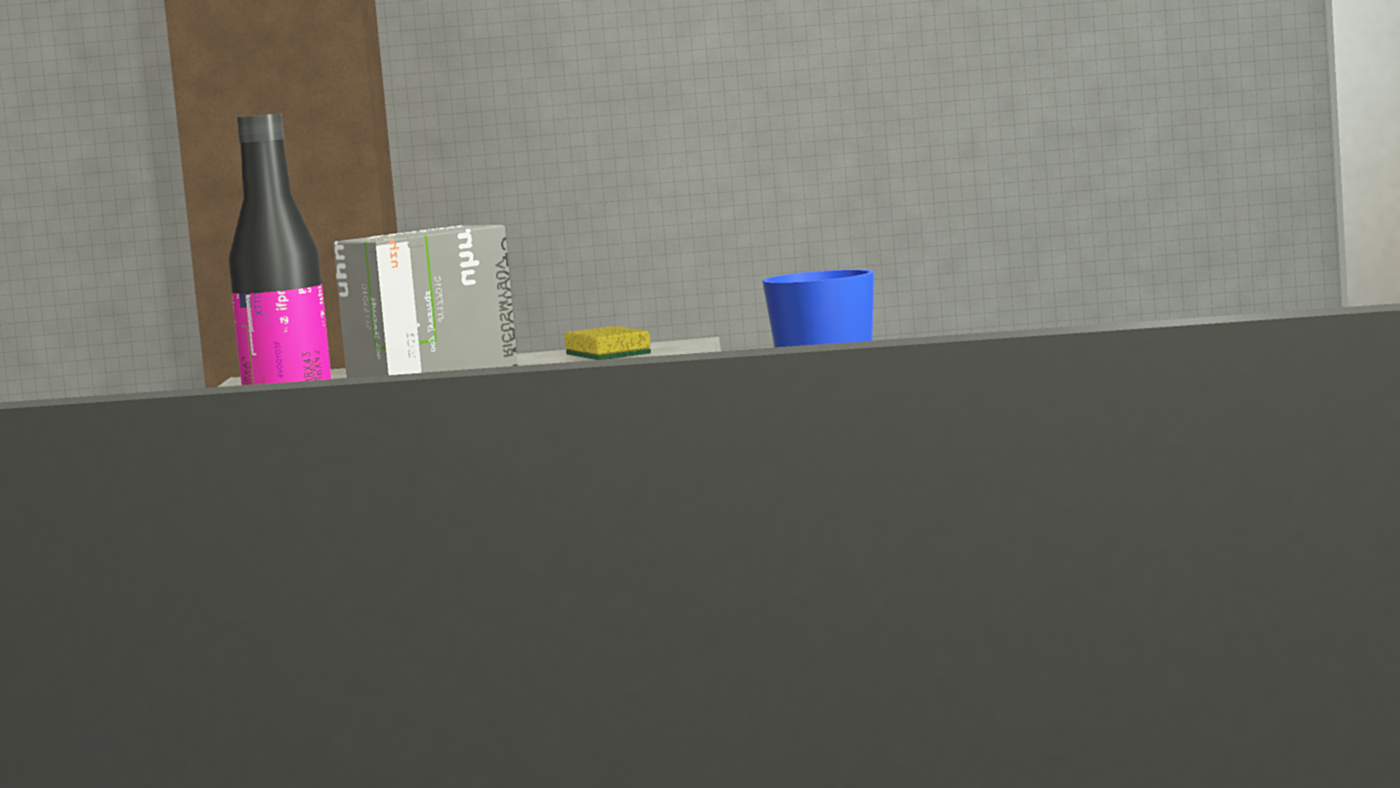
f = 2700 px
measured depth of the bottle seen at x=274, y=268 (m): 1.78
measured depth of pixel x=479, y=180 (m): 4.39
measured depth of pixel x=254, y=238 (m): 1.79
measured depth of pixel x=336, y=326 (m): 3.71
